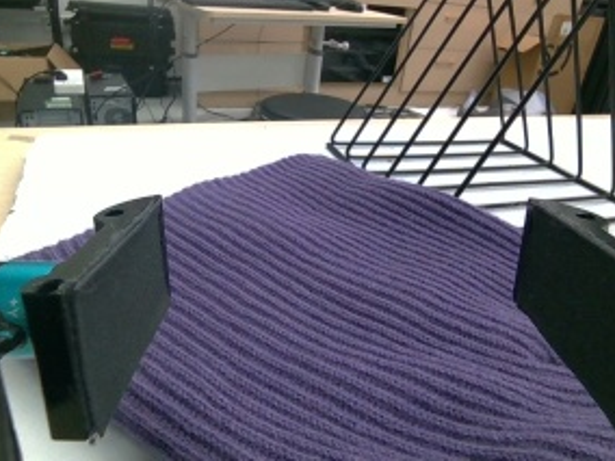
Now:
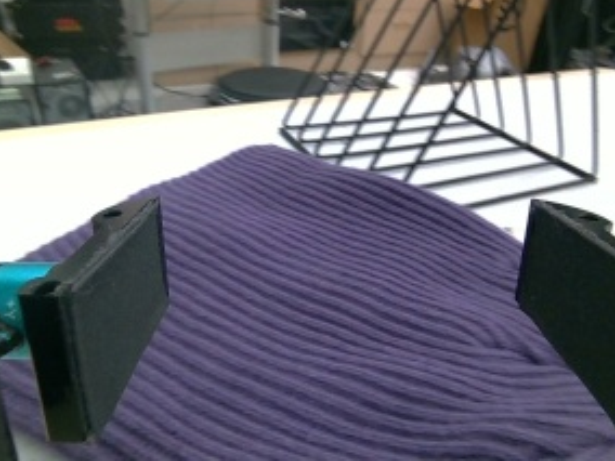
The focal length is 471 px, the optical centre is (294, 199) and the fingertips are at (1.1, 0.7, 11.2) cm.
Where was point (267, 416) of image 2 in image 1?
[315, 403]
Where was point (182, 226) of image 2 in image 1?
[234, 219]
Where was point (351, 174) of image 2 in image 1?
[401, 186]
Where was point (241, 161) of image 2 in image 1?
[292, 167]
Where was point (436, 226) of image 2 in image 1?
[486, 242]
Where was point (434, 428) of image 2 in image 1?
[488, 433]
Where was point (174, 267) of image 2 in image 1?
[225, 257]
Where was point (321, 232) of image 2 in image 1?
[370, 238]
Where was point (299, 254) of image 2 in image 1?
[348, 256]
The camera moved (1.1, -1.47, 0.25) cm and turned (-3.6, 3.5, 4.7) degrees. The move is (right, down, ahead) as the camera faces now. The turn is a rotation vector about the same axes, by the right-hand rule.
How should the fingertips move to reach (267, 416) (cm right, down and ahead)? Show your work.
Same point in image 1: (315, 403)
Lens distortion: small
Corrected for the turn = (315, 403) rotated by (3.6, -3.5, -4.7) degrees = (301, 367)
Parallax in y = 367 - 416 = -49 px
Pixels from centre = 367 - 199 = 168 px
Depth = (focal length · move down - pixels from centre · move ahead) / parallax = (471 · (-1.47) - 168 · 0.25) / (-49) = (-692.37 - 42) / (-49) = -734.37 / (-49) = 15.0 cm
Right of the camera = (x - centre x) · depth / focal length = (267 - 294) · 15.0 / 471 = -0.9 cm
Down from the camera = (y - centre y) · depth / focal length = (416 - 199) · 15.0 / 471 = 6.9 cm
Offset = (right, down, depth) - fingertips = (-0.9, 6.9, 15.0) - (1.1, 0.7, 11.2) = (-2.0, 6.2, 3.8) cm
Would the fingertips close on that exact spot? no
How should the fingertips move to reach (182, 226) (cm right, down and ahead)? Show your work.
Same point in image 1: (234, 219)
Lens distortion: small
Corrected for the turn = (234, 219) rotated by (3.6, -3.5, -4.7) degrees = (205, 196)
Parallax in y = 196 - 226 = -30 px
Pixels from centre = 196 - 199 = -3 px
Depth = (focal length · move down - pixels from centre · move ahead) / parallax = (471 · (-1.47) - (-3) · 0.25) / (-30) = (-692.37 - (-0.75)) / (-30) = -691.62 / (-30) = 23.1 cm
Right of the camera = (x - centre x) · depth / focal length = (182 - 294) · 23.1 / 471 = -5.5 cm
Down from the camera = (y - centre y) · depth / focal length = (226 - 199) · 23.1 / 471 = 1.3 cm
Offset = (right, down, depth) - fingertips = (-5.5, 1.3, 23.1) - (1.1, 0.7, 11.2) = (-6.6, 0.6, 11.9) cm
Would the fingertips close on that exact spot? no
